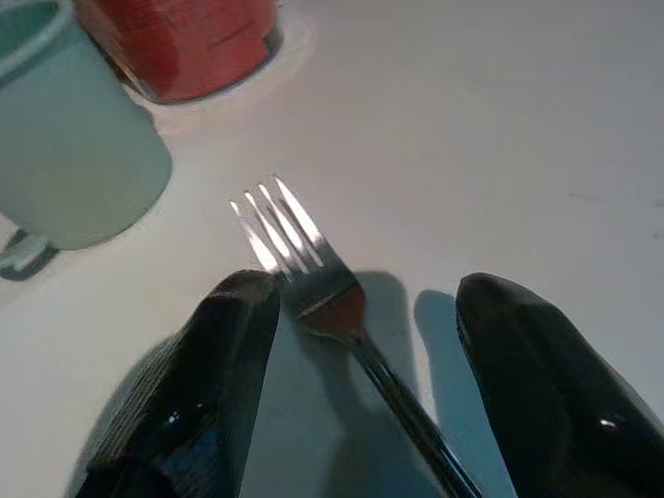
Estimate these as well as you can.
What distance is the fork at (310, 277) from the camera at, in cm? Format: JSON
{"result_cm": 15.3}
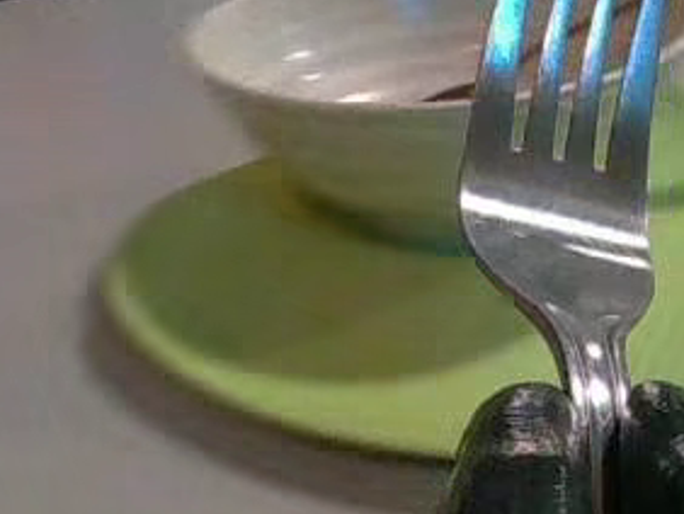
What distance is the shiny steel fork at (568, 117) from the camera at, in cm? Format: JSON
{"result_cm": 13.7}
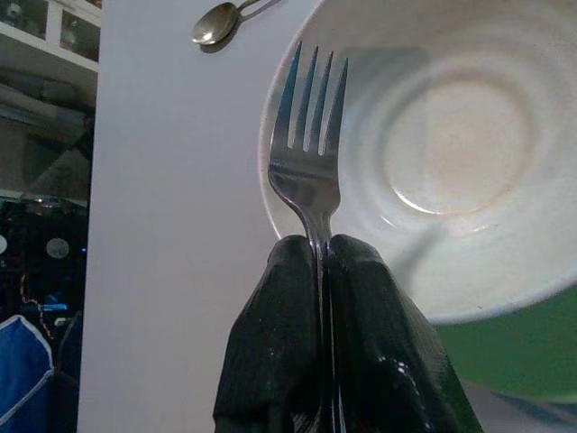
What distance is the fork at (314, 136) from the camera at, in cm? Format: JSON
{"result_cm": 12.9}
